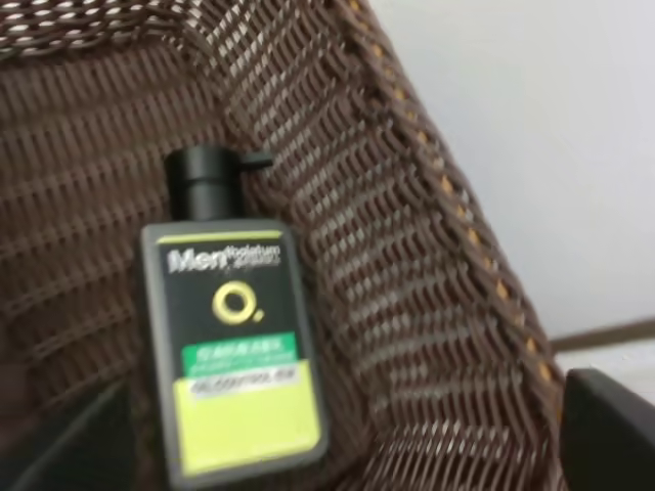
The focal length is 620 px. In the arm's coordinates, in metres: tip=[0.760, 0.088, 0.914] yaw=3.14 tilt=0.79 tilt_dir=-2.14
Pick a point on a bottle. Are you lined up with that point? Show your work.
Bottle: at (233, 347)
Spot straight below the gripper: (167, 405)
Offset right in the picture ≈ 0.022 m
Offset up in the picture ≈ 0.020 m
Picture right, in the arm's axes = (cos(yaw), sin(yaw)) = (cos(3.14), sin(3.14)) = (-1.000, 0.002)
Picture up, in the arm's axes = (-sin(yaw), cos(yaw)) = (-0.002, -1.000)
Move = offset right × picture right + offset up × picture up = 0.022 × (-1.000, 0.002) + 0.020 × (-0.002, -1.000) = (-0.022, -0.020) m
New position = tip + move = (0.760, 0.088) + (-0.022, -0.020) = (0.738, 0.068) m
Distance to move = √((-0.022)² + (-0.020)²) = 0.030 m
Lined up (within 0.02 m)? 0.030 ≥ 0.02, so no
